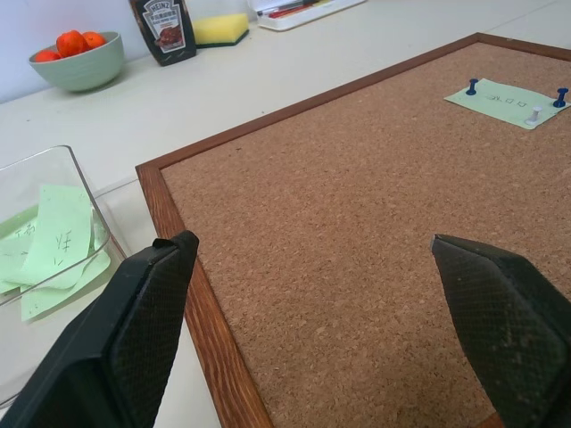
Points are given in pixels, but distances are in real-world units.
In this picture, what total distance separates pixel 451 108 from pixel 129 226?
0.873 ft

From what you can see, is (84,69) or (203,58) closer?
(84,69)

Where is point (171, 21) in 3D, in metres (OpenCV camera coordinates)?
(-0.168, -0.288, 0.515)

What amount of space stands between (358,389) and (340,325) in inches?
1.11

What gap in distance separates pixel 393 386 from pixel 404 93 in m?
0.261

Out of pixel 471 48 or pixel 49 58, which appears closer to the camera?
pixel 471 48

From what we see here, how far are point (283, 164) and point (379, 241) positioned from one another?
10.3 cm

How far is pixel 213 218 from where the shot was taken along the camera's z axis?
232 mm

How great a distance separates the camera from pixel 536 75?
0.300 meters

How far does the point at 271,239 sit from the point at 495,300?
14.4 cm

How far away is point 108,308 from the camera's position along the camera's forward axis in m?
0.065

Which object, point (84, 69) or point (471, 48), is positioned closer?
point (471, 48)

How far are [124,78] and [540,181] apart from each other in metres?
0.546

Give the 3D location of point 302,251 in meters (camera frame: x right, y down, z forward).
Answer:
(0.010, 0.019, 0.196)

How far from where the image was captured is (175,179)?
0.276 m

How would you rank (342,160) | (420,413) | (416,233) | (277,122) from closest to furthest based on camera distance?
(420,413) → (416,233) → (342,160) → (277,122)

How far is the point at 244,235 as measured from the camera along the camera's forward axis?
8.41 inches

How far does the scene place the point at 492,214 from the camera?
0.192 meters

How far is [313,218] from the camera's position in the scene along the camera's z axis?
21.4cm

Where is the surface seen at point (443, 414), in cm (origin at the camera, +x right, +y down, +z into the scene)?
(5.7, 7.2, 12.6)

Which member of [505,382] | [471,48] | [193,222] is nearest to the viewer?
[505,382]

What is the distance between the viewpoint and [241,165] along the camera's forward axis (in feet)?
0.896

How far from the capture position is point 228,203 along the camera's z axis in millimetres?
240
